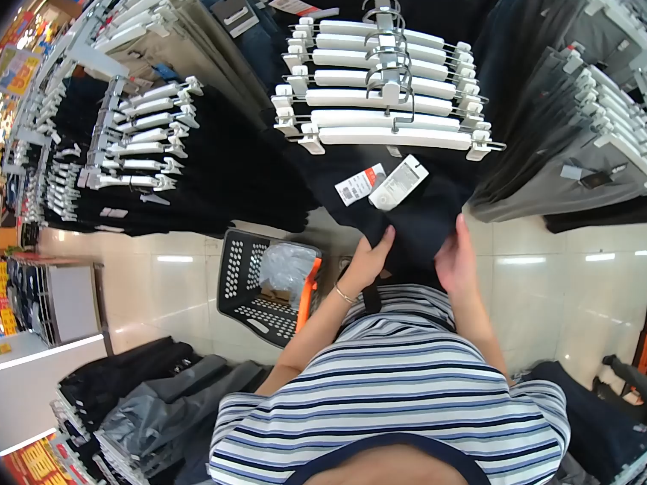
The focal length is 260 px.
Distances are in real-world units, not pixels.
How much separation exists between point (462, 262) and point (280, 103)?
34.7 cm

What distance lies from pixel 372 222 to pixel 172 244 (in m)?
1.868

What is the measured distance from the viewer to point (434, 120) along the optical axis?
298 millimetres

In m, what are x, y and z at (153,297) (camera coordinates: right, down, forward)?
(-1.511, 0.469, 1.933)

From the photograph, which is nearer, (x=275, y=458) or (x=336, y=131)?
(x=275, y=458)

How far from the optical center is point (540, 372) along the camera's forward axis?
112.6cm

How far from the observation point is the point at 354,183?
0.455m

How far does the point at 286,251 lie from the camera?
140.6 centimetres

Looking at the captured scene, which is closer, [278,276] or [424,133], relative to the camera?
[424,133]

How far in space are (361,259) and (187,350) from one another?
1.954 meters

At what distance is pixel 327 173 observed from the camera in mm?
430

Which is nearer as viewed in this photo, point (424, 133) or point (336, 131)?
point (424, 133)

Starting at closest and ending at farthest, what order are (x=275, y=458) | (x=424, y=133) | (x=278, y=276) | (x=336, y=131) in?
1. (x=275, y=458)
2. (x=424, y=133)
3. (x=336, y=131)
4. (x=278, y=276)

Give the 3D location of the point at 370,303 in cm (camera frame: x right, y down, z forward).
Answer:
(8.4, 11.1, 46.5)

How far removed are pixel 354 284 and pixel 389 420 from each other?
0.232m

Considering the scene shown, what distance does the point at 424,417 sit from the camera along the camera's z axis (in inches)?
7.03

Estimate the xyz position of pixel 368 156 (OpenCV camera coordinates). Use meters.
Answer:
(0.071, -0.138, 0.402)

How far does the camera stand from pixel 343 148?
1.267 ft

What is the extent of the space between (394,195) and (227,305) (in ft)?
3.156

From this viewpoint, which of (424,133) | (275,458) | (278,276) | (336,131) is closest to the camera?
(275,458)

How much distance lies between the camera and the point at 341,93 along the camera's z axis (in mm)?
303

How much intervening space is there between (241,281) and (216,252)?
0.553 meters

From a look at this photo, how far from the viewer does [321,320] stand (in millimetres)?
414
